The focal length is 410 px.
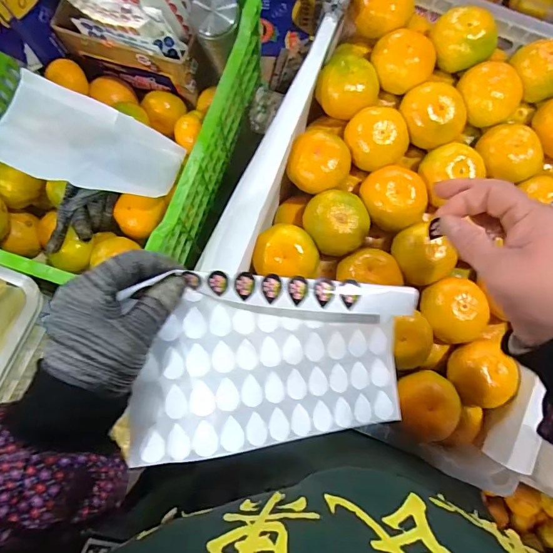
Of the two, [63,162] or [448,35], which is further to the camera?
[63,162]

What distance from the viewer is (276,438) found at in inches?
12.52

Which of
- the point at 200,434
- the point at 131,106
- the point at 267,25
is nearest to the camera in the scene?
the point at 200,434

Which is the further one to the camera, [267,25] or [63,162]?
[267,25]

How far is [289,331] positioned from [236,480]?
0.131 m

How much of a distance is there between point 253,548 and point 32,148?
54.5 centimetres

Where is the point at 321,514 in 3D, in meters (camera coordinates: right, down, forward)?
(0.022, 0.116, 0.202)

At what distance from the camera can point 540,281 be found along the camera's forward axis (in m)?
0.265

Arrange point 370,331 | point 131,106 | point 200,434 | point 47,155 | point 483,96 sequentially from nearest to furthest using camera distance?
point 200,434
point 370,331
point 483,96
point 47,155
point 131,106

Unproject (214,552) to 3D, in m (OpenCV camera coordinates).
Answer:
(-0.027, 0.118, 0.177)

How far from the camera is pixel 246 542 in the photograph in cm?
18.4

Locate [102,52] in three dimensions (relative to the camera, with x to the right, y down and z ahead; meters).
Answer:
(-0.253, -0.325, 0.601)

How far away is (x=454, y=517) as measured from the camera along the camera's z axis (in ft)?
0.676

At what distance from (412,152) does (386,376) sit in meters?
0.282

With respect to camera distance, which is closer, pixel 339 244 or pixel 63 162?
pixel 339 244

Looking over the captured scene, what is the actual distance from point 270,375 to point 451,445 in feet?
0.893

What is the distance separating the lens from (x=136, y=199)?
562 millimetres

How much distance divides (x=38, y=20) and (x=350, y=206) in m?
0.498

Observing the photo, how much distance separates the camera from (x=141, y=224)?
0.568 meters

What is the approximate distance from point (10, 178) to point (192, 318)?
413 mm

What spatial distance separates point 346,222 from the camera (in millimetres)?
446

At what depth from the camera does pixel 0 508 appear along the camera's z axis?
236 mm

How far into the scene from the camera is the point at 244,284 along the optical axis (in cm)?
30.9
